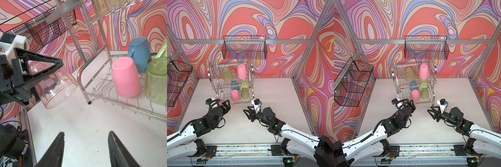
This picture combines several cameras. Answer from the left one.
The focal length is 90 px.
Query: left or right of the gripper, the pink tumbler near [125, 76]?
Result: right
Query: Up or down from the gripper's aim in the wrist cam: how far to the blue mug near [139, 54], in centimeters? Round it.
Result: 3 up
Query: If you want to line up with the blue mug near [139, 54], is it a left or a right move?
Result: right
